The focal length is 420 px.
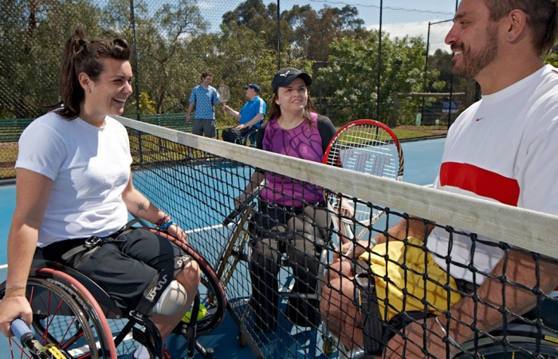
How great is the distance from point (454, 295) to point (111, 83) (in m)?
1.61

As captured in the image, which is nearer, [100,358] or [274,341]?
[100,358]

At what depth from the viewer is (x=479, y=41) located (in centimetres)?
141

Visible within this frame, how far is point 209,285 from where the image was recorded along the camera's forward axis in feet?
6.99

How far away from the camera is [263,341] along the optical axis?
2.40 meters

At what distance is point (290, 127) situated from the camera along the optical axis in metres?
2.78

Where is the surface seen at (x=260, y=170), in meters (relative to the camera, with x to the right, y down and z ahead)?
(-0.09, -0.04, 1.92)

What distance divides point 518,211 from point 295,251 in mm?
1279

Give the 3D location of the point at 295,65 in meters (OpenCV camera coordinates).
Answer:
(0.66, -4.61, 16.75)

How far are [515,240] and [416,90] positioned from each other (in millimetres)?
20042

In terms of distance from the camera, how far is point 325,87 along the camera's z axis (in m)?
18.8

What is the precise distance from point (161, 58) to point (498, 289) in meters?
13.2

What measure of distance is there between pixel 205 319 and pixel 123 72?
1318mm

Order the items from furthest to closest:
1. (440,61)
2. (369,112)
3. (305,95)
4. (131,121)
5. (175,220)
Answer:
1. (440,61)
2. (369,112)
3. (175,220)
4. (131,121)
5. (305,95)

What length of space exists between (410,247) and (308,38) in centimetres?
2348

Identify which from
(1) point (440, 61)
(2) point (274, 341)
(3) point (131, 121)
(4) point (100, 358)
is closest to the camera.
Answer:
(4) point (100, 358)

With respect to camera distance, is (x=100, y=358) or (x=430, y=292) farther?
(x=100, y=358)

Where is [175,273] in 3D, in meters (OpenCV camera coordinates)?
(-0.45, 0.41, 1.81)

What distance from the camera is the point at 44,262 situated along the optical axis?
65.2 inches

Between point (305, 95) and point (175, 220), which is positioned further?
point (175, 220)

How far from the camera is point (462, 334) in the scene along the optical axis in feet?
4.03

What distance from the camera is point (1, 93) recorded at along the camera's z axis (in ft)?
25.7

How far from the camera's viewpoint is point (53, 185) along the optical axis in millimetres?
1648
